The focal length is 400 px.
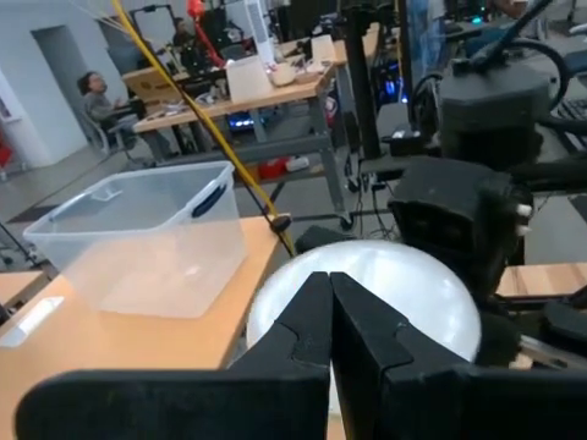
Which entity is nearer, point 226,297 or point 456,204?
point 456,204

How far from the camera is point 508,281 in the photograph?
2.633ft

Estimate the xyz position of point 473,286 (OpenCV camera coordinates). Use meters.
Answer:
(0.107, 0.040, 0.234)

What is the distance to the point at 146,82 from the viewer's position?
2.812 meters

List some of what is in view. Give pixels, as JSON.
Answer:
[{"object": "globe", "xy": [428, 293]}]

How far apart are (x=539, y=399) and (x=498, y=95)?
0.791 ft

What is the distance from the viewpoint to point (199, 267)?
92.4cm

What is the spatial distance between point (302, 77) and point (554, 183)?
98.86 inches

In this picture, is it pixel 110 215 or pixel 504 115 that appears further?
pixel 110 215

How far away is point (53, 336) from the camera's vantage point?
3.327 feet

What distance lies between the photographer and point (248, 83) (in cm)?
248.6

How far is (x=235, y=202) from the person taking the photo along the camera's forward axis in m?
1.030

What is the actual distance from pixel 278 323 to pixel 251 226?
1.229 meters

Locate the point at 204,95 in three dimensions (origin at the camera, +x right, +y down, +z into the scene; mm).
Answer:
(-595, -832, 2672)

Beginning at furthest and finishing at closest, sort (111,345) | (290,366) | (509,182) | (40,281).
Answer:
(40,281) > (111,345) > (509,182) > (290,366)

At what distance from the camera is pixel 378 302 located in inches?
3.33

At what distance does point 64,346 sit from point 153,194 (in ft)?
1.480

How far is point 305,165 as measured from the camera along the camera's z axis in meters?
3.129
